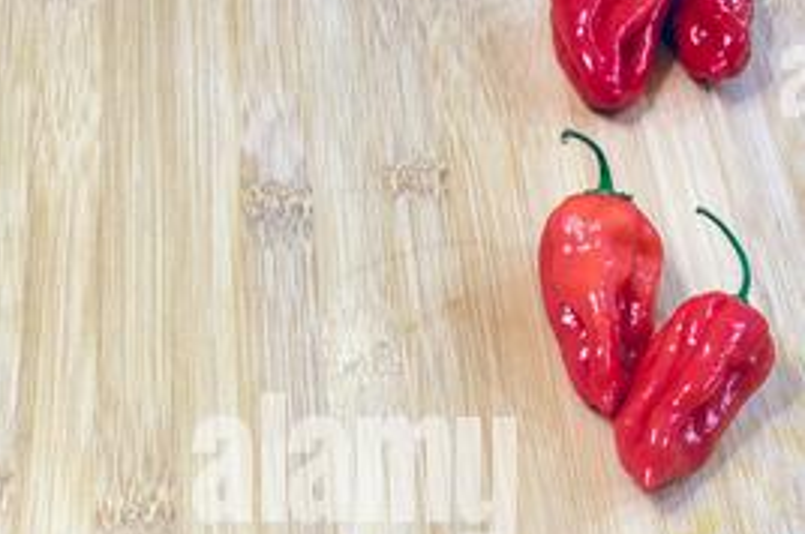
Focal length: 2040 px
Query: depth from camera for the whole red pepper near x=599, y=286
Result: Looks like 47.2 centimeters.
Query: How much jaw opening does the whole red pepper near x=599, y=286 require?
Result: I'd put it at 2.7 centimeters.
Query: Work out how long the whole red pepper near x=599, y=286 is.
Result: close to 6.5 centimeters
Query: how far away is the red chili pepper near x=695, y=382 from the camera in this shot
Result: That's 45.9 centimeters.
